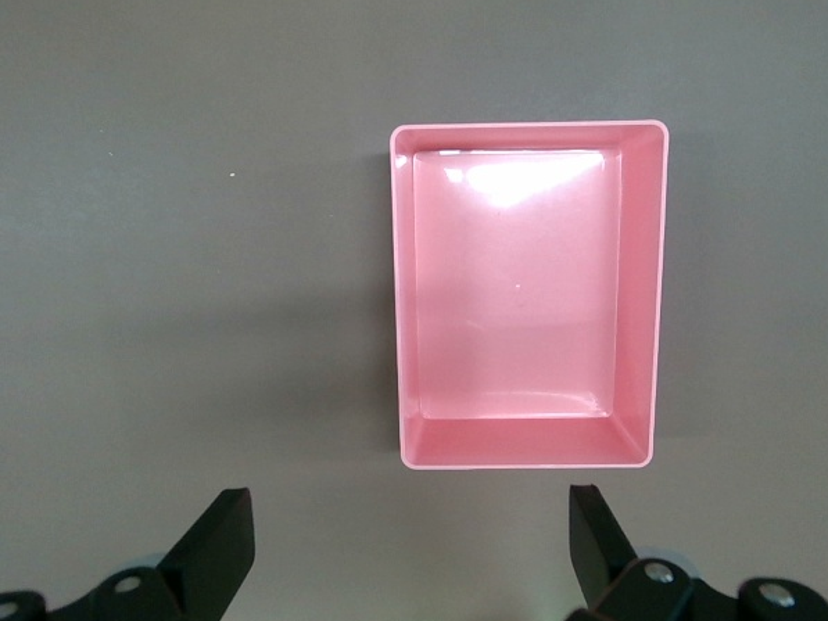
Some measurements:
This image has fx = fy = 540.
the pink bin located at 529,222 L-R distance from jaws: Right: 10.2 centimeters
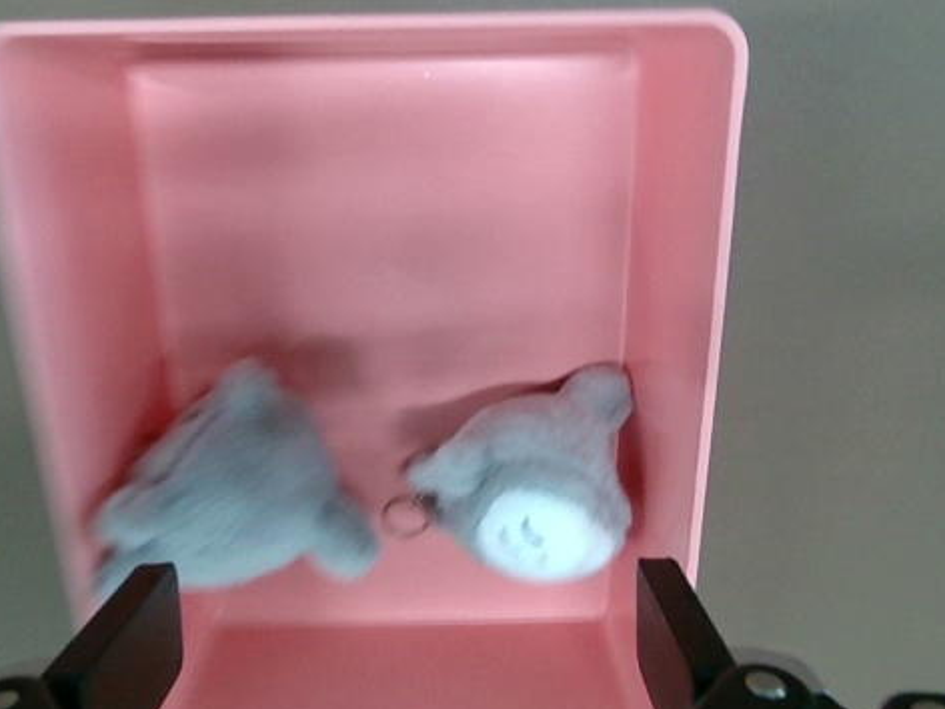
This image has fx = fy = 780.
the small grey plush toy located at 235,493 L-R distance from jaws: Left: 8.0 centimeters
